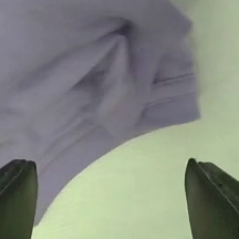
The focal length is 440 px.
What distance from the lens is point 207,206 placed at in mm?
118

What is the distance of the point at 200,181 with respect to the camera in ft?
0.413

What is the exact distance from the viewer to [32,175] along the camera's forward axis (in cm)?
14.5

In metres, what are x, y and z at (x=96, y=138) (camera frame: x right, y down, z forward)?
(-0.014, 0.012, 0.269)

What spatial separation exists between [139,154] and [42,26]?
0.334 feet

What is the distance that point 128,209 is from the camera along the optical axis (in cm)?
29.9

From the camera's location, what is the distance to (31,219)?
0.144m

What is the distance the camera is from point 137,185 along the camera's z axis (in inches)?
11.42

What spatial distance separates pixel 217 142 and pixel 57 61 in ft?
0.382

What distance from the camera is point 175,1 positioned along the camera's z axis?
236 millimetres

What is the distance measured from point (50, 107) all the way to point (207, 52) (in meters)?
0.097

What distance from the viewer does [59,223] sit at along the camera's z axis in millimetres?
295

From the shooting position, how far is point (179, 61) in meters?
0.253

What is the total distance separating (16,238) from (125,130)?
15.3 cm

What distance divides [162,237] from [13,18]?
18.4 centimetres

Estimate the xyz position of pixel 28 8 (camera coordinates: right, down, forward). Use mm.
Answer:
(-48, -58, 226)

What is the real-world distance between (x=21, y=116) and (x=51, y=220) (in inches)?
3.17

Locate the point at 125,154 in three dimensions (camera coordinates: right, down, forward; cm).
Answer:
(0.4, 2.2, 27.7)
